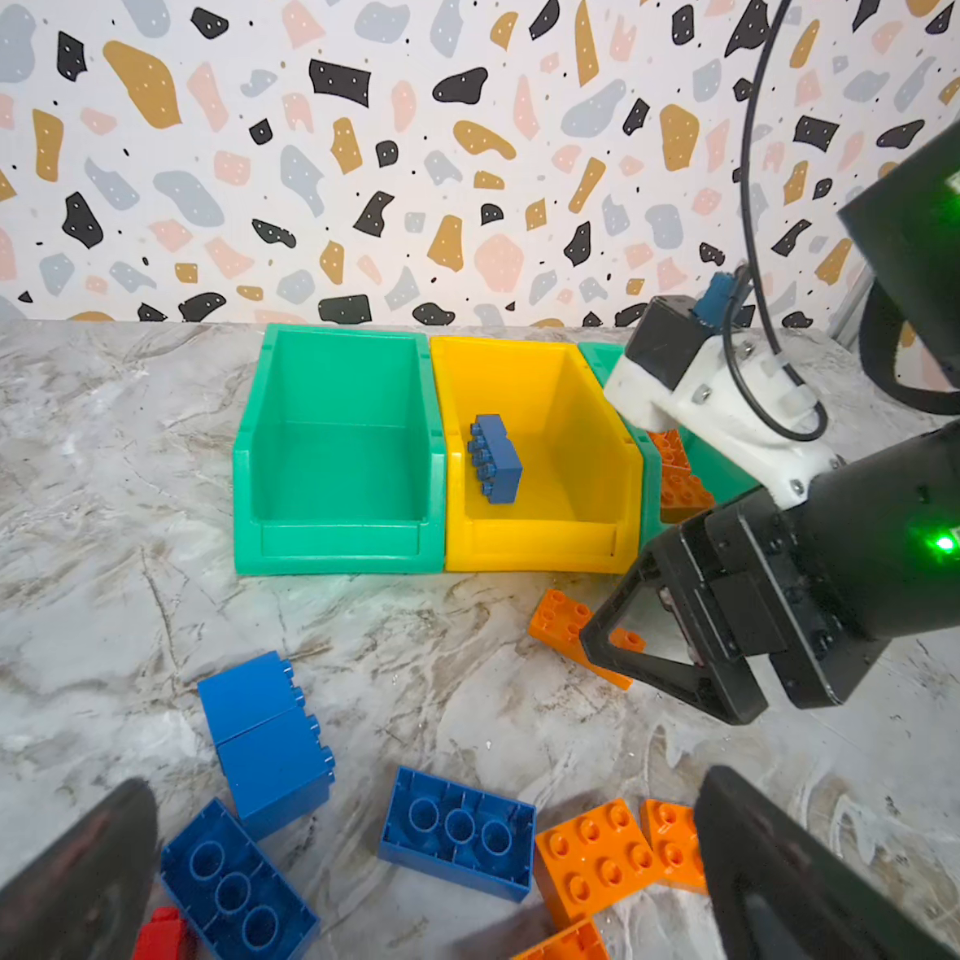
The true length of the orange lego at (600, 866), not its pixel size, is 2.0 inches.
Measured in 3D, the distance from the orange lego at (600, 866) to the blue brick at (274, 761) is 5.6 inches.
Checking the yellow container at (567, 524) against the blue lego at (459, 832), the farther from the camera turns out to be the yellow container.
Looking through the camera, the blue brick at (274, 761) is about 9.1 inches away.
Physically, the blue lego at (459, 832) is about 2.5 inches in length.
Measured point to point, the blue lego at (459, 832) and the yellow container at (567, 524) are 6.7 inches apart.
